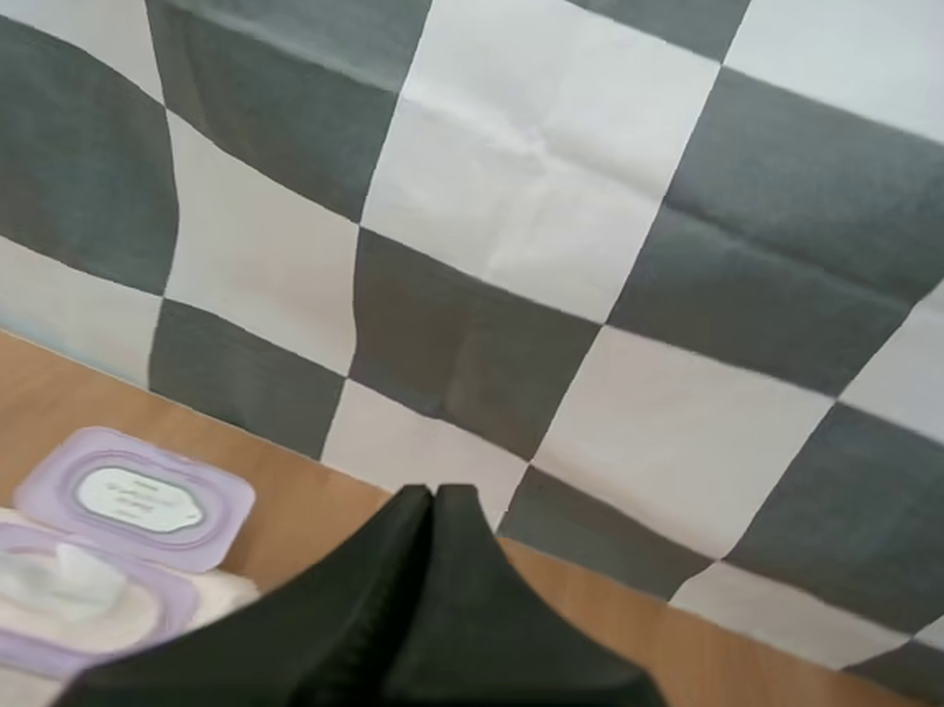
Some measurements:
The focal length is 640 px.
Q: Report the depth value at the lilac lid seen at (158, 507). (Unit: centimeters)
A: 37.1
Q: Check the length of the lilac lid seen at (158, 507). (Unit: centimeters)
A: 11.5
